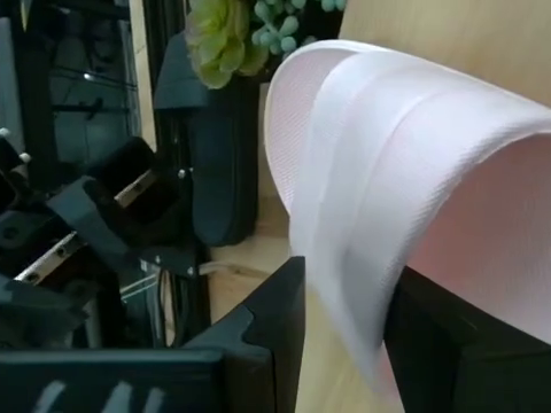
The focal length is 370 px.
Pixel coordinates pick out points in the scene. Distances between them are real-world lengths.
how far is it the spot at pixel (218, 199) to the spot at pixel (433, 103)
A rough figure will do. roughly 11 inches
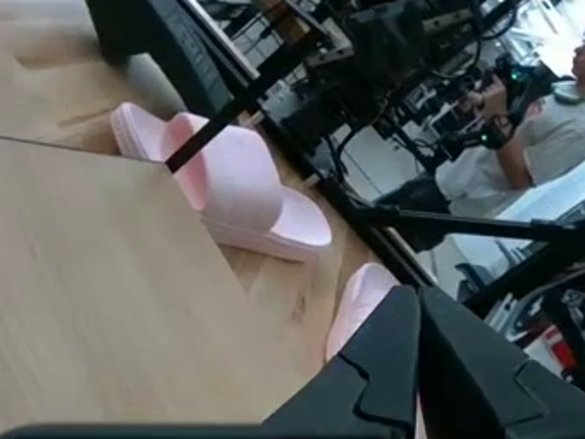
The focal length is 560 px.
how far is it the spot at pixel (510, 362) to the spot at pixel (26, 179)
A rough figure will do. roughly 10 inches
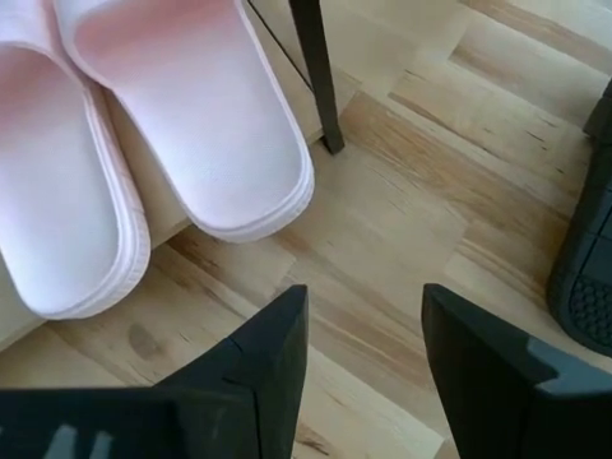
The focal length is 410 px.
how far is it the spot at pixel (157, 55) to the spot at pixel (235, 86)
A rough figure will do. roughly 2 inches
